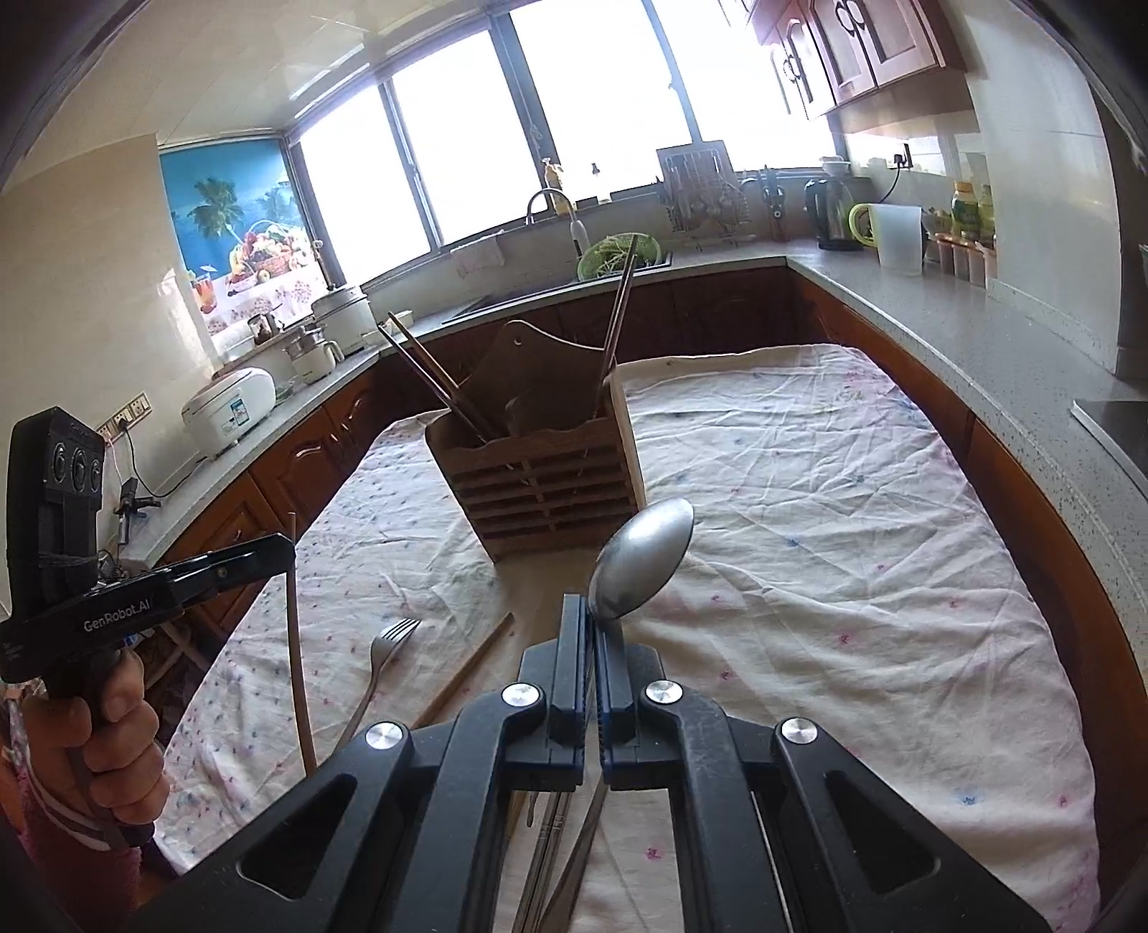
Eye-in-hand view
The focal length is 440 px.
[request] narrower than 0.03 meters, the spoon located at 643,552? (Y/N)
[reply] Y
[request] Longest side of the spoon located at 643,552 — how long? (Unit: m)
[reply] 0.037 meters
[request] Judging from the image, how far is the fork located at 384,643 from the rice cooker located at 217,416? (Unit: m)
[reply] 1.243 meters
